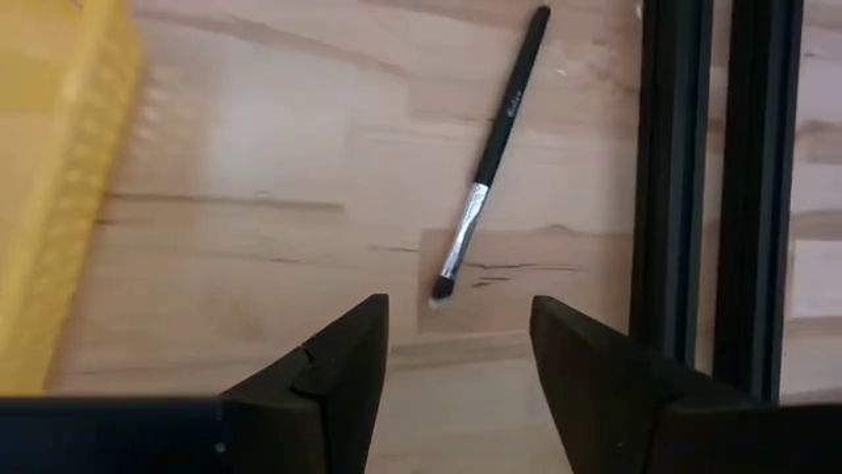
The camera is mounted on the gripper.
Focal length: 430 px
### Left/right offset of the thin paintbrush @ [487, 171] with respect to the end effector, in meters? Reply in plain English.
Compared with the fingertips, the thin paintbrush @ [487, 171] sits off to the side by 0.017 m right.

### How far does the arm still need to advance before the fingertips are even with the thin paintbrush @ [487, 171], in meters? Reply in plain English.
The approach depth from the fingertips to the thin paintbrush @ [487, 171] is about 0.082 m.

